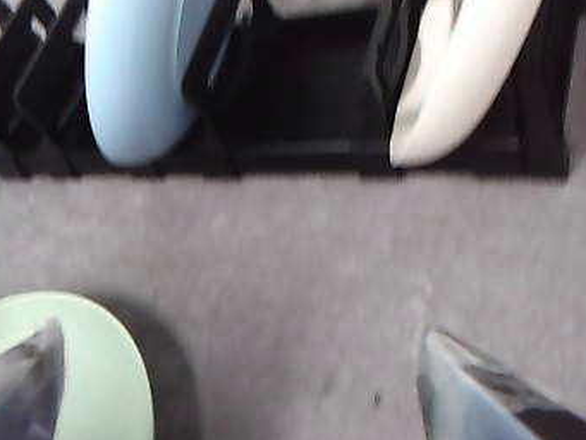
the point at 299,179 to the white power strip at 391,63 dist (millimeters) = no white power strip visible
lens-to-rack at 317,114 distance (millimeters) = 444
the point at 117,284 camera range (millimeters) = 442
